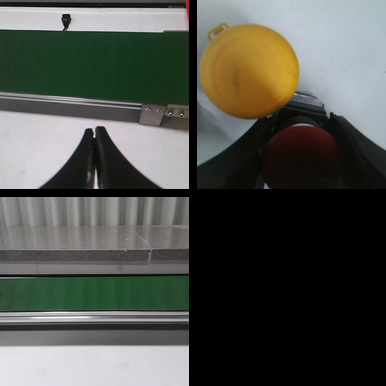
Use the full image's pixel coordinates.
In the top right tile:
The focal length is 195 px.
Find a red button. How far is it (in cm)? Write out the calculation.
Pixel: (302, 157)
Edge pixels: (263, 157), (341, 157)
Apparent size = 341 - 263 = 78 px
Physical size: about 3.7 cm
Depth = focal length * physical size / apparent size = 195 * 3.7 / 78 = 9.2 cm
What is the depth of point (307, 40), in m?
0.158
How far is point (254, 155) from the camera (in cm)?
8.3
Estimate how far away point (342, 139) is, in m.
0.102
